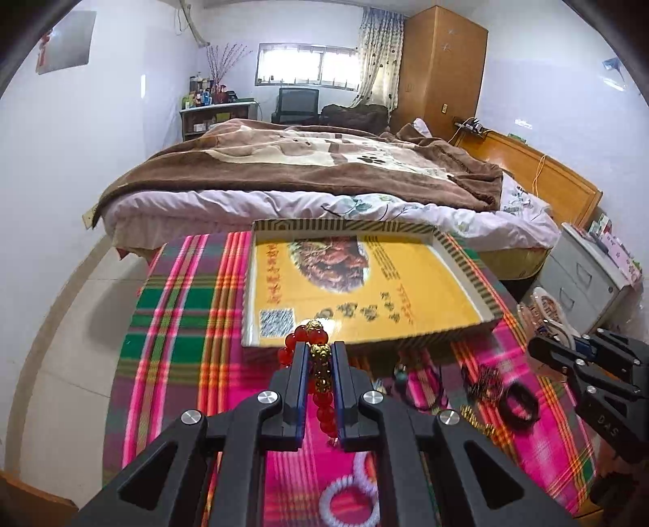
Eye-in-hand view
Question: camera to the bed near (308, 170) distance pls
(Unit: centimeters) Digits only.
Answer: 81.6

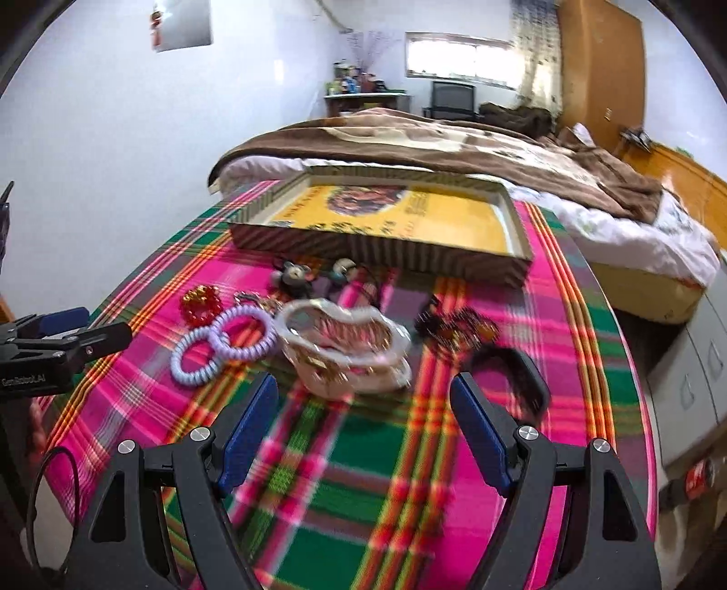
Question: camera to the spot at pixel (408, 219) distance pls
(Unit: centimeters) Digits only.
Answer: 33.2

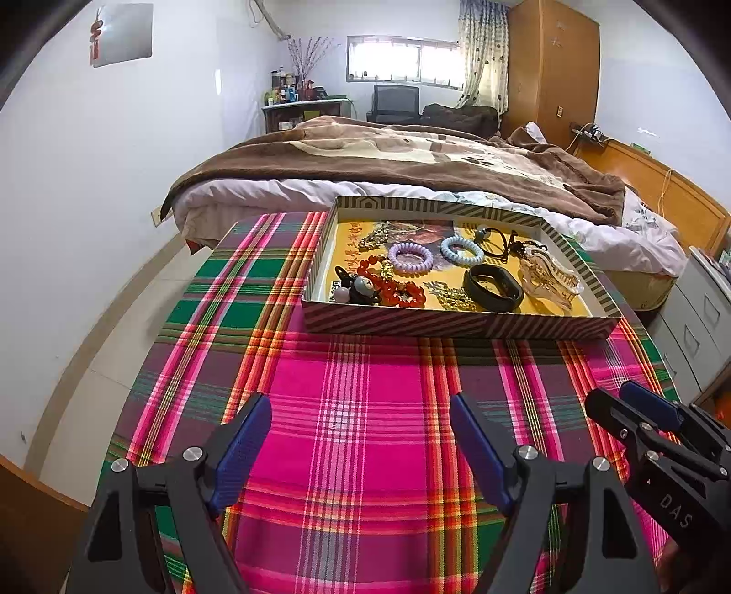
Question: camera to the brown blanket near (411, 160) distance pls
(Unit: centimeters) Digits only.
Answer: 84.1

